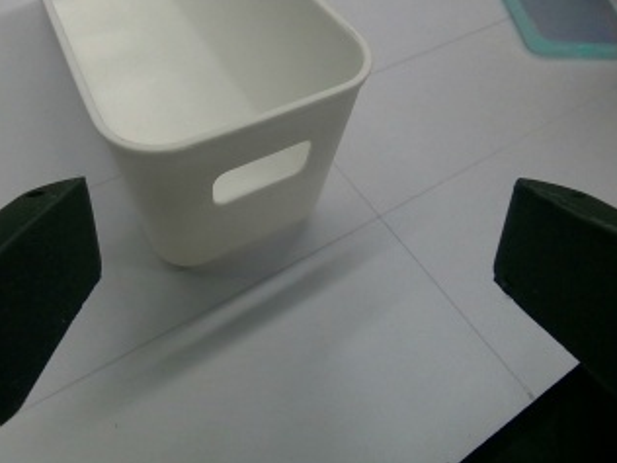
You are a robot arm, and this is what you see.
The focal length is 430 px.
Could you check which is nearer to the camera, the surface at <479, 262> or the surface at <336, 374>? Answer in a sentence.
Checking the surface at <479, 262> against the surface at <336, 374>, the one with less depth is the surface at <336, 374>.
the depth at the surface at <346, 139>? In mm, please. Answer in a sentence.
The range from the camera to the surface at <346, 139> is 258mm.
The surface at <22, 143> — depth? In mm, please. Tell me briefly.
The surface at <22, 143> sits 226mm from the camera.
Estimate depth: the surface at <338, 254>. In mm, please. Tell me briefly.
The surface at <338, 254> is at a depth of 217mm.
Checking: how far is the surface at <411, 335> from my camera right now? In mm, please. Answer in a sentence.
Along the camera's viewing axis, the surface at <411, 335> is 200mm out.
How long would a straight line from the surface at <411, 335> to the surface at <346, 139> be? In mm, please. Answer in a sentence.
Taking depth into account, the surface at <411, 335> and the surface at <346, 139> are 120mm apart.
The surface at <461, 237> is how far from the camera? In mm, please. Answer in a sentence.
The photo places the surface at <461, 237> at a depth of 232mm.
